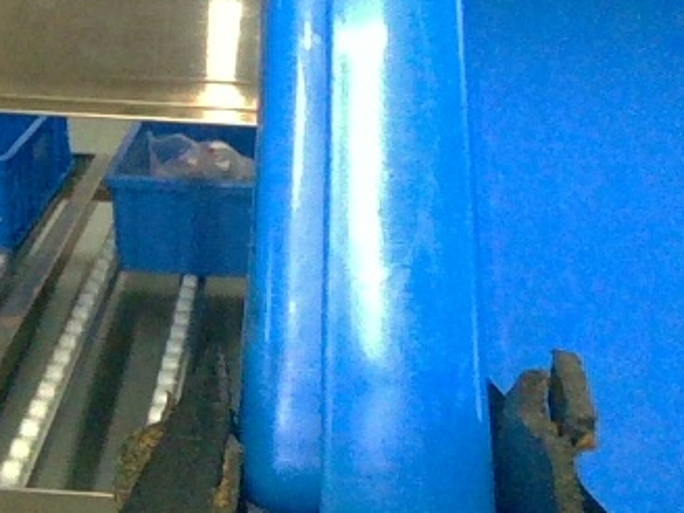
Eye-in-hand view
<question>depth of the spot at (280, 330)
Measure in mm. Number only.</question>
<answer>85</answer>
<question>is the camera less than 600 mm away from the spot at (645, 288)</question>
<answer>Yes</answer>
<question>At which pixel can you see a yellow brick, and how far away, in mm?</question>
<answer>Not in frame</answer>
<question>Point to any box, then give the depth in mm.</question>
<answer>(405, 190), 87 mm</answer>
